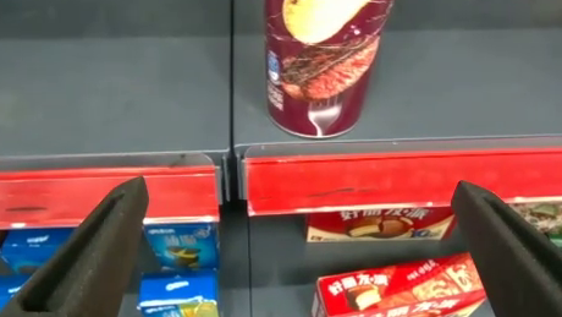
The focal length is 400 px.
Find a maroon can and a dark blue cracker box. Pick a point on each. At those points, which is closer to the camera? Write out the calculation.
Maroon can: pixel (326, 18), depth ~ 19.5 cm
Dark blue cracker box: pixel (180, 301), depth ~ 47.0 cm
Compare the depths: 19.5 < 47.0
Closer to the camera: maroon can
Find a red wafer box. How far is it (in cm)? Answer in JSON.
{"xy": [383, 301], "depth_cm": 49.3}
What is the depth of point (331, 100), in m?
0.23
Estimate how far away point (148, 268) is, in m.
0.61
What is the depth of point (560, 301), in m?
0.08
